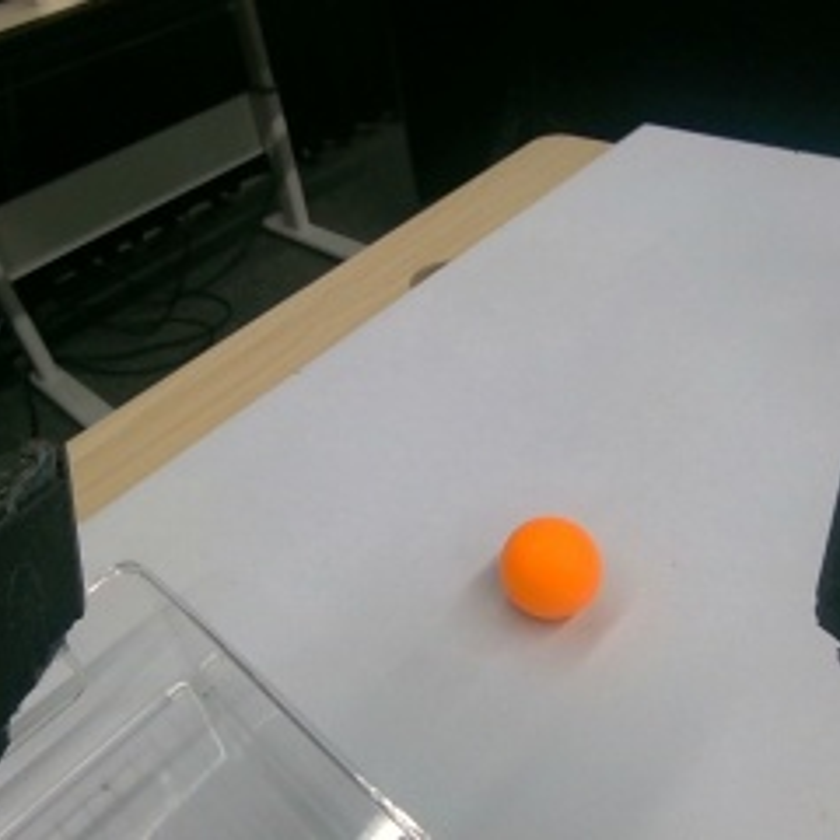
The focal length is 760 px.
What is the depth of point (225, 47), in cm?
196.7
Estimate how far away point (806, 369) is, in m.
0.403
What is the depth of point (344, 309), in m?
0.554
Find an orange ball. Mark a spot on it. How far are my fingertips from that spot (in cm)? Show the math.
Where the fingertips would meet: pixel (446, 470), depth ≈ 11.4 cm
Orange ball: pixel (551, 572), depth ≈ 29.5 cm
Forward = object depth − fingertip depth = 29.5 − 11.4 = 18.1 cm
Right of the fingertips ≈ 5.6 cm
Down from the fingertips ≈ 5.1 cm
Total distance = √(forward² + right² + down²) = √(18.1² + 5.6² + 5.1²) = 19.6 cm
